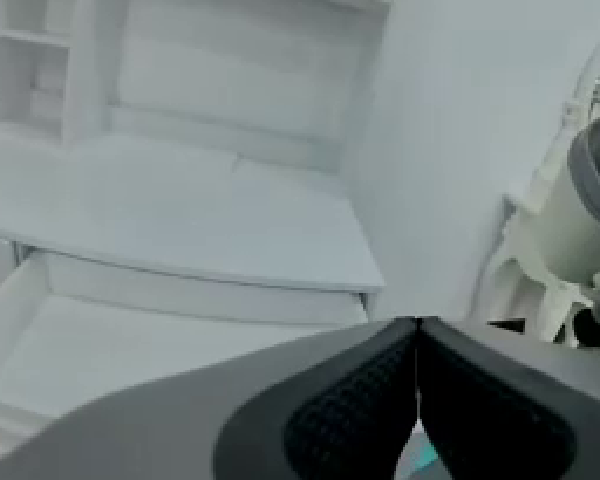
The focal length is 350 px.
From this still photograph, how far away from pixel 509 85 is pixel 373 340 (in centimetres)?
126.9

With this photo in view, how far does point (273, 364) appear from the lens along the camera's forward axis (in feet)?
0.30

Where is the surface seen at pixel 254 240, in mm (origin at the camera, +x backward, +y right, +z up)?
(-680, -83, -1)

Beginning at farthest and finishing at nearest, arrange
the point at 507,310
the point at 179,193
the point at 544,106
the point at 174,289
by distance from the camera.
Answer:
1. the point at 507,310
2. the point at 544,106
3. the point at 179,193
4. the point at 174,289

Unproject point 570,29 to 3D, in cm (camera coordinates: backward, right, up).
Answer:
(-89.2, 98.1, 76.1)

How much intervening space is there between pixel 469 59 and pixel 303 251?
85.0 centimetres

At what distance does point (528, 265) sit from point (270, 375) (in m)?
1.35

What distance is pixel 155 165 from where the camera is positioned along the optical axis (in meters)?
0.88

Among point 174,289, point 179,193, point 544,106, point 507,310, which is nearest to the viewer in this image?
point 174,289

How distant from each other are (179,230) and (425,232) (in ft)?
2.98

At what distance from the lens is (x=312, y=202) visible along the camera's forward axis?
876 millimetres

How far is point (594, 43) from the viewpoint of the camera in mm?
916

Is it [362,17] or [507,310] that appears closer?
[362,17]

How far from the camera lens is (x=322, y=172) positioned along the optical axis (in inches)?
43.08

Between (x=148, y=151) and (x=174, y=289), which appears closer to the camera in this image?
(x=174, y=289)

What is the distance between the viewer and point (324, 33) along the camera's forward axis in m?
0.92

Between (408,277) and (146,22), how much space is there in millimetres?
1241

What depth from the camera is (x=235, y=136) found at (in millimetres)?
1051

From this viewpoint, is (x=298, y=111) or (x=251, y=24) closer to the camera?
(x=251, y=24)

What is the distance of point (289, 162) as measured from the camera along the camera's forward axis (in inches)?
43.05

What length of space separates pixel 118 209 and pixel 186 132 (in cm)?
45.0

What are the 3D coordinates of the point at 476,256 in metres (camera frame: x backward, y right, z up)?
(-1.362, 0.715, -0.095)

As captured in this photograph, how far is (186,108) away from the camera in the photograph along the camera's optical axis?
3.334ft
